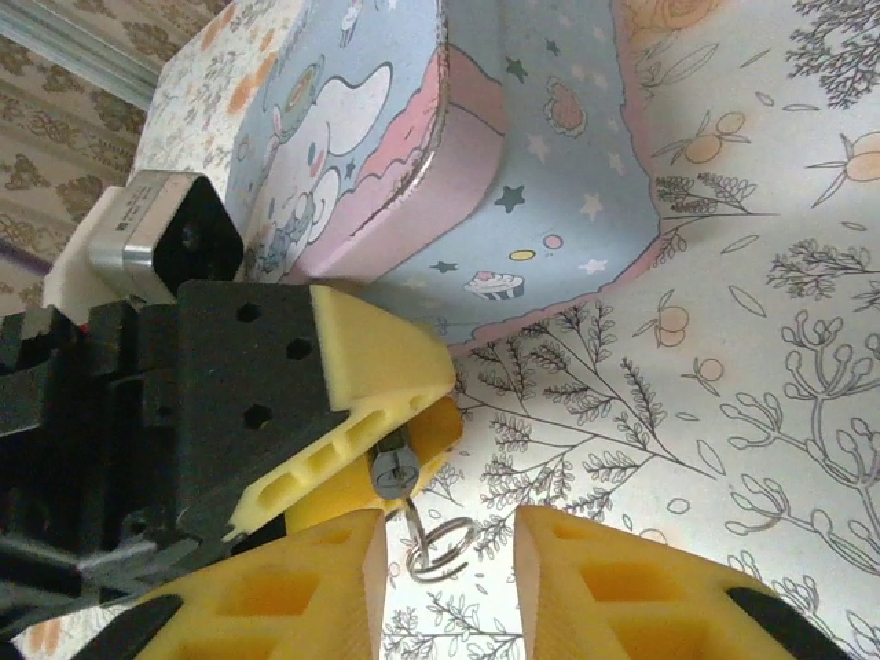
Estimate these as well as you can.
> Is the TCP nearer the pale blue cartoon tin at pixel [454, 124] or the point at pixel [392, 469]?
The point at pixel [392, 469].
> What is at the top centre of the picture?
It is a pale blue and pink box with cartoon designs.
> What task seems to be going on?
Handling a small metal ring
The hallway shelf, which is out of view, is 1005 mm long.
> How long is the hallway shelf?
The hallway shelf is 1005 mm long.
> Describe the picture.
Yellow and black gripper parts surround a small metal ring near a pastel cartoon box on a surface with a botanical print.
